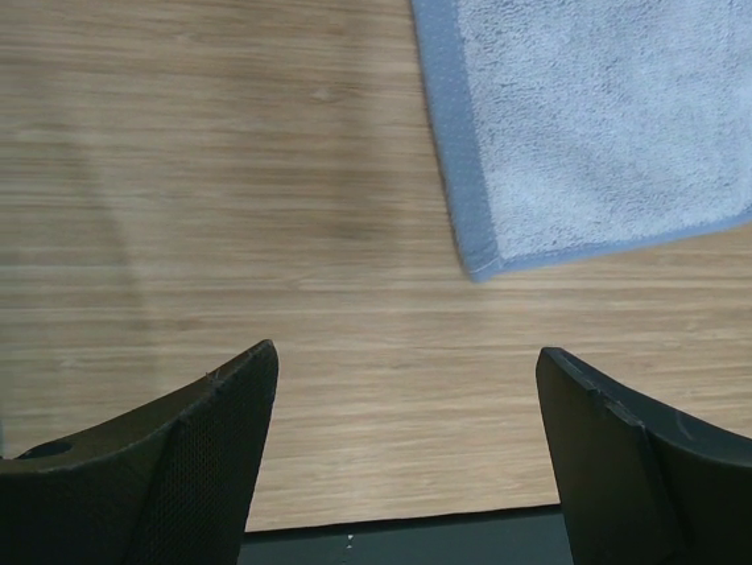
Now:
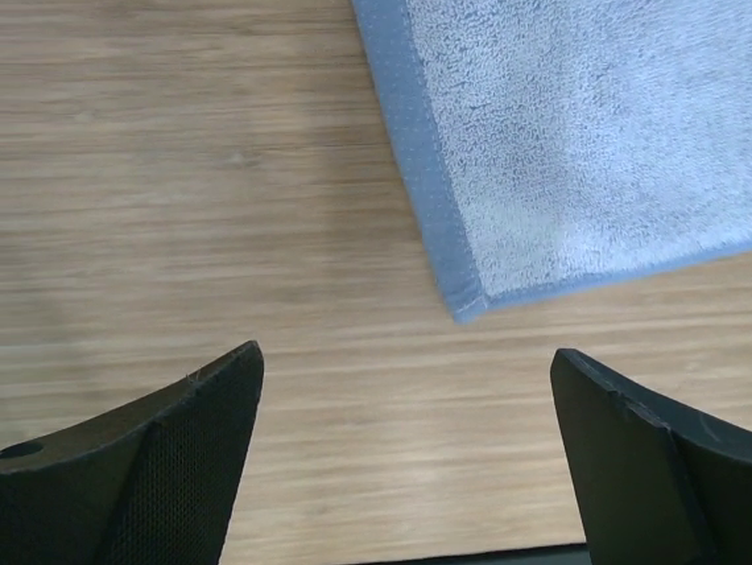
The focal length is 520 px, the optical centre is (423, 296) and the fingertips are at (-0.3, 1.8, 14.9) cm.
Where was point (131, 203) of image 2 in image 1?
[212, 127]
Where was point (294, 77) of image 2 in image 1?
[385, 23]
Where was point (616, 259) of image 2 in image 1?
[615, 230]
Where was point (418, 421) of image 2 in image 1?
[448, 368]
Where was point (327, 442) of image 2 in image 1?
[363, 387]
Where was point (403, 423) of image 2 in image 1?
[433, 369]
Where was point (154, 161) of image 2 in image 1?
[242, 88]
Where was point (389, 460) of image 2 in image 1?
[418, 407]
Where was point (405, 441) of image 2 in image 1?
[434, 389]
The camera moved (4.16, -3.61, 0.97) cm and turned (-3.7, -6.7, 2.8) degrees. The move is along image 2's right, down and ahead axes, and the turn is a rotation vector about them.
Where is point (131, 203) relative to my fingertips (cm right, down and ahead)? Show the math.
In image 1: (212, 127)
Lens distortion: small
Without the rotation = (212, 127) rotated by (3.7, 6.7, -2.8) degrees = (268, 106)
Parallax in x = 268 - 131 = 137 px
Pixels from centre = 268 - 423 = -155 px
Depth = (focal length * move right - pixels from centre * move ahead) / parallax = (520 * 4.16 - (-155) * 0.97) / 137 = (2163.2 - (-150.35)) / 137 = 2313.55 / 137 = 16.9 cm
Right of the camera = (x - centre x) * depth / focal length = (131 - 423) * 16.9 / 520 = -9.5 cm
Down from the camera = (y - centre y) * depth / focal length = (203 - 296) * 16.9 / 520 = -3.0 cm
Offset = (right, down, depth) - fingertips = (-9.5, -3.0, 16.9) - (-0.3, 1.8, 14.9) = (-9.2, -4.8, 2.0) cm
Between the fingers? no
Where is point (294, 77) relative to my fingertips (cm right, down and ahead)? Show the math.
In image 1: (385, 23)
Lens distortion: small
Without the rotation = (385, 23) rotated by (3.7, 6.7, -2.8) degrees = (431, -20)
Parallax in x = 431 - 294 = 137 px
Pixels from centre = 431 - 423 = 8 px
Depth = (focal length * move right - pixels from centre * move ahead) / parallax = (520 * 4.16 - 8 * 0.97) / 137 = (2163.2 - 7.76) / 137 = 2155.44 / 137 = 15.7 cm
Right of the camera = (x - centre x) * depth / focal length = (294 - 423) * 15.7 / 520 = -3.9 cm
Down from the camera = (y - centre y) * depth / focal length = (77 - 296) * 15.7 / 520 = -6.6 cm
Offset = (right, down, depth) - fingertips = (-3.9, -6.6, 15.7) - (-0.3, 1.8, 14.9) = (-3.6, -8.4, 0.8) cm
Between the fingers? no
